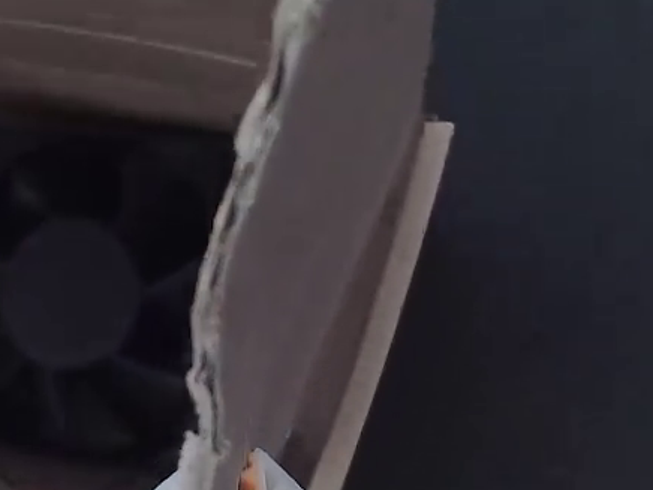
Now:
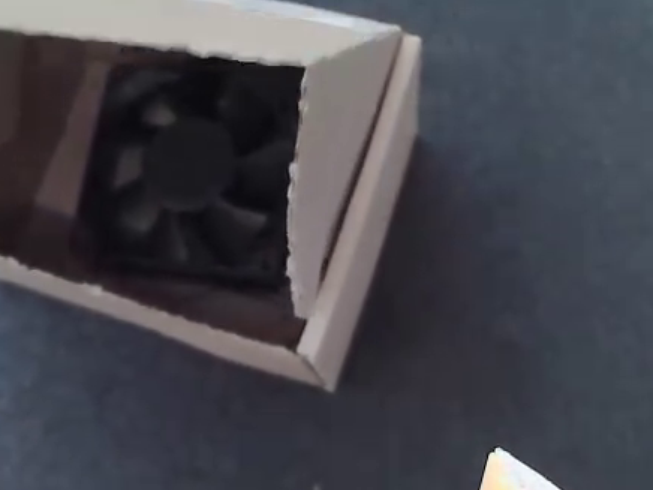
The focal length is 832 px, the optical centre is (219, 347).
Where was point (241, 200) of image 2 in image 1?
[157, 352]
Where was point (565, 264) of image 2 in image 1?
[626, 418]
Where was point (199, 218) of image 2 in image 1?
[97, 380]
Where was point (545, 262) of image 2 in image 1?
[600, 417]
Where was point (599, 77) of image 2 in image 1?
out of view
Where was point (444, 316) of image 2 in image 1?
out of view
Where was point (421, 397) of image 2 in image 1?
out of view
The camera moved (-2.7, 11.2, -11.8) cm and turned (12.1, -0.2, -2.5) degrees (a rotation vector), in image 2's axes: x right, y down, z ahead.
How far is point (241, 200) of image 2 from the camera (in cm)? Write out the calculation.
Same point in image 1: (157, 352)
Lens distortion: small
Corrected for the turn = (157, 352) rotated by (-12.1, 0.2, 2.5) degrees = (154, 528)
Parallax in y = 528 - 200 = 328 px
Pixels from centre = 528 - 347 = 181 px
Depth = (focal length * move down - pixels from centre * move ahead) / parallax = (832 * 11.2 - 181 * (-11.8)) / 328 = (9318.4 - (-2135.8)) / 328 = 11454.2 / 328 = 34.9 cm
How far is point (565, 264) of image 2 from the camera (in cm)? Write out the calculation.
Same point in image 1: (626, 418)
Lens distortion: too large to triangulate
Estimated depth: about 33.6 cm
